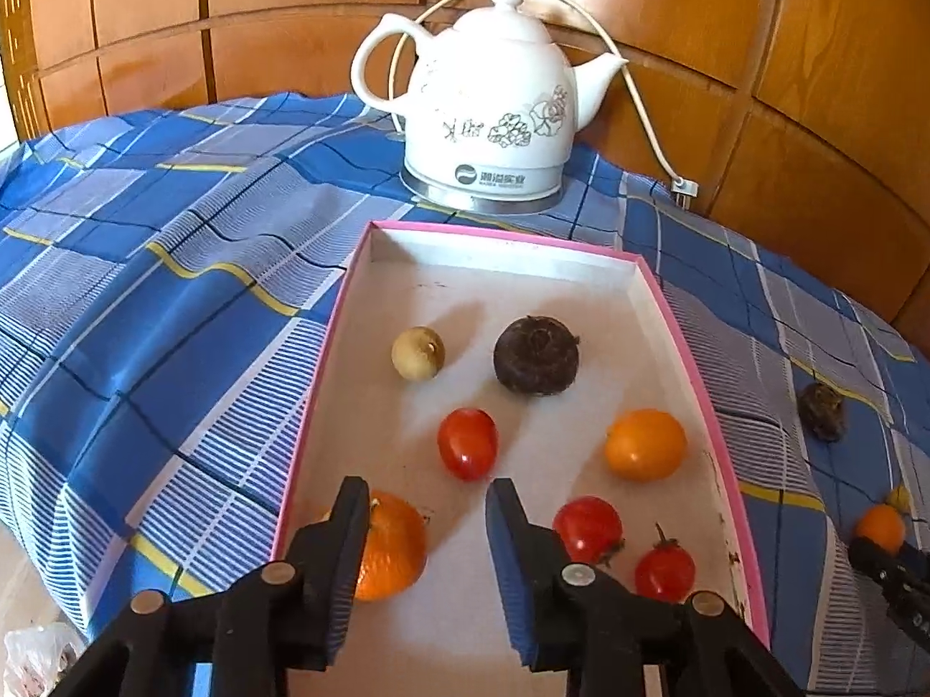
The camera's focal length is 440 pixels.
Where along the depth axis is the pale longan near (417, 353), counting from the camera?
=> 8.1 inches
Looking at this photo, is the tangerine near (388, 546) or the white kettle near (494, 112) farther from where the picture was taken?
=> The white kettle
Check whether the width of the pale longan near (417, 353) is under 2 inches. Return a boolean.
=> True
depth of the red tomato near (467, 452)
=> 6.9 inches
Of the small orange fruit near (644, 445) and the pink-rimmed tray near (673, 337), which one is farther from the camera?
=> The pink-rimmed tray
